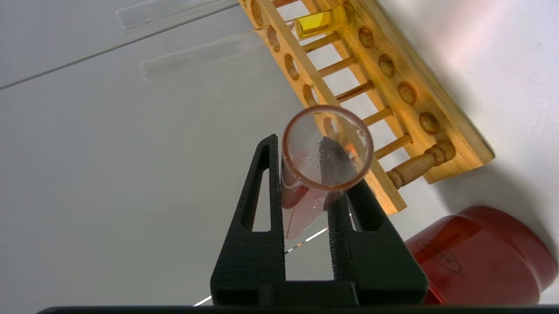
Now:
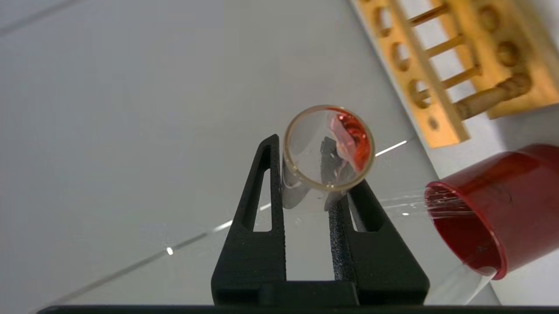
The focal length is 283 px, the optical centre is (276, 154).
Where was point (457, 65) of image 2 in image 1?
[391, 133]
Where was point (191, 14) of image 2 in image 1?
[140, 93]
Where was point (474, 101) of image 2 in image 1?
[406, 169]
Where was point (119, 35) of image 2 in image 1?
[61, 115]
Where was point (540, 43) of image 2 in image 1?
[452, 114]
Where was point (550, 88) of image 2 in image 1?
[471, 153]
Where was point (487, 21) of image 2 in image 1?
[406, 95]
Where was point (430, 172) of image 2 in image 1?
hidden
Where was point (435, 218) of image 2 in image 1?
hidden
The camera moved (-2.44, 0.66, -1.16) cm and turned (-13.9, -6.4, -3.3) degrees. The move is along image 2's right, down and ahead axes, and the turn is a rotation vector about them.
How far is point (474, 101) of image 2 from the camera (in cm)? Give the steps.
In image 1: (406, 169)
Lens distortion: small
Without the rotation = (406, 169) rotated by (13.9, 6.4, 3.3) degrees = (450, 108)
Disparity in x = 450 - 474 = -24 px
Pixels from centre = 450 - 276 = 174 px
Depth = (focal length * move right - pixels from centre * move ahead) / disparity = (283 * (-2.44) - 174 * (-1.16)) / (-24) = (-690.52 - (-201.84)) / (-24) = -488.68 / (-24) = 20.4 cm
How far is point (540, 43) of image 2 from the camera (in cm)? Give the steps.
In image 1: (452, 114)
Lens distortion: small
Without the rotation = (452, 114) rotated by (13.9, 6.4, 3.3) degrees = (518, 46)
Disparity in x = 518 - 540 = -22 px
Pixels from centre = 518 - 276 = 242 px
Depth = (focal length * move right - pixels from centre * move ahead) / disparity = (283 * (-2.44) - 242 * (-1.16)) / (-22) = (-690.52 - (-280.72)) / (-22) = -409.8 / (-22) = 18.6 cm
